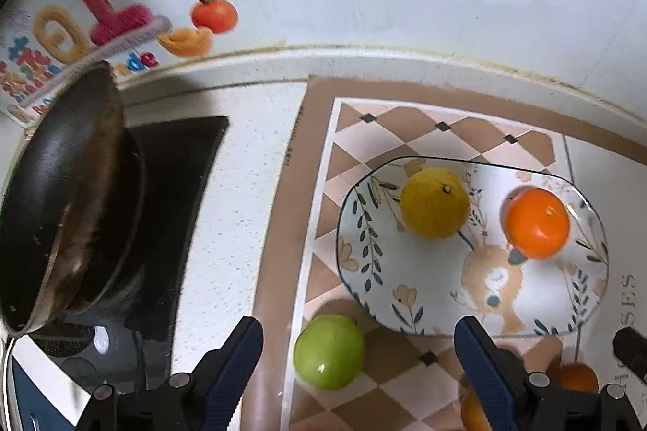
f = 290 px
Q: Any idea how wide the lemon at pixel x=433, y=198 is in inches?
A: 2.2
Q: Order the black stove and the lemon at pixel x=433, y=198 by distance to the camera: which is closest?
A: lemon
